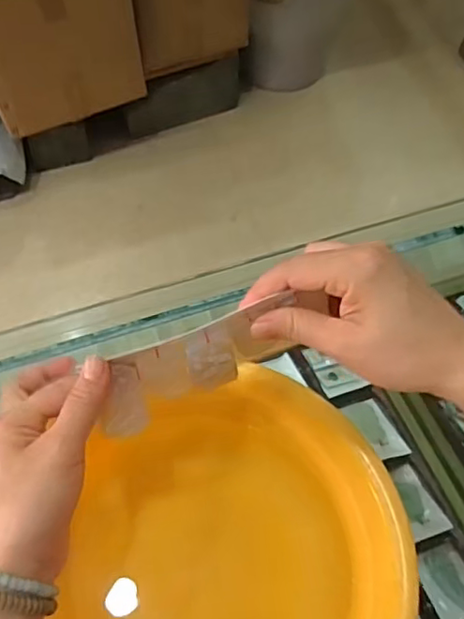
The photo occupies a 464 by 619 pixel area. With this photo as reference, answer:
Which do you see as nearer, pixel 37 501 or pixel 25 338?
pixel 37 501

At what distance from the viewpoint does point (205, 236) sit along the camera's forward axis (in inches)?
67.80

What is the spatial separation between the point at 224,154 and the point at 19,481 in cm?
165.6

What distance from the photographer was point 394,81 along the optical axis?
2015mm

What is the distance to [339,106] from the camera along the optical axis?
1.956 meters

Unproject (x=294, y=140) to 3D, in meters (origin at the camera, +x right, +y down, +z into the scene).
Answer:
(0.188, -0.511, 1.880)

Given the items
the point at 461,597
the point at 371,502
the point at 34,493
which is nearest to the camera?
the point at 34,493

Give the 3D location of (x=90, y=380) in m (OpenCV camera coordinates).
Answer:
(-0.081, 0.041, 0.334)

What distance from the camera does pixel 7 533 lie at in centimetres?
29.1

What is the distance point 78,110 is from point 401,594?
4.838 ft

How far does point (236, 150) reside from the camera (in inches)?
73.46

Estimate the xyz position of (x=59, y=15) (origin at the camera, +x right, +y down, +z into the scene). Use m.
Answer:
(-0.389, -0.651, 1.361)

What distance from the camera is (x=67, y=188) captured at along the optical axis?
175.1 centimetres

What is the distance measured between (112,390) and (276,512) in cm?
19.7

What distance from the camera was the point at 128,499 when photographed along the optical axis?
0.480 meters

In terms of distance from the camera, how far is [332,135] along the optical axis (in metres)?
1.884

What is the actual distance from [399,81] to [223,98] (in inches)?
23.21

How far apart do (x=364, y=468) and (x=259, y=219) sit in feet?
4.548

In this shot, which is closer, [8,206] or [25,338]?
[25,338]

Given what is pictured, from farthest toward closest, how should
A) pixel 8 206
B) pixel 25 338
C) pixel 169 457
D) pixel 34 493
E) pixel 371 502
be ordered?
pixel 8 206 → pixel 25 338 → pixel 169 457 → pixel 371 502 → pixel 34 493

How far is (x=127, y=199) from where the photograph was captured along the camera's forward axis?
1740 millimetres

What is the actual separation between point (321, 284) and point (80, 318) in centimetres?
130.5

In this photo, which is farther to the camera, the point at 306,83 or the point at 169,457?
the point at 306,83
